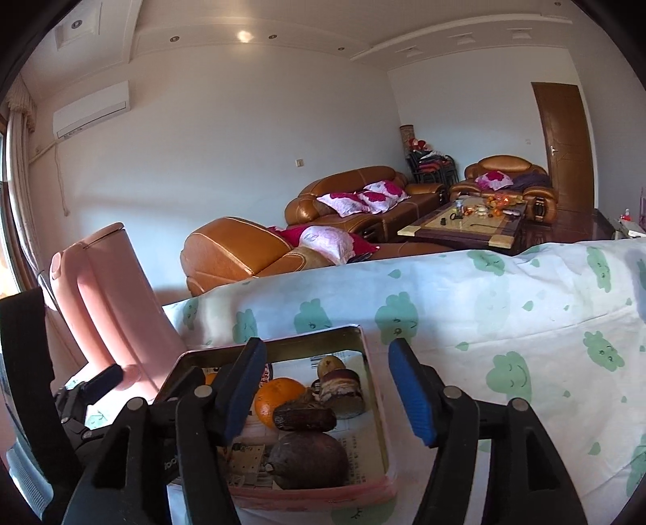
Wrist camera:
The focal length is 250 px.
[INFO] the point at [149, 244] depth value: 71 in
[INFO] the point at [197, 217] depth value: 82 in
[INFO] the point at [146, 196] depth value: 67 in
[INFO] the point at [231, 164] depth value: 86 in
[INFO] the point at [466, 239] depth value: 50 in
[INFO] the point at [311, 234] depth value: 54 in
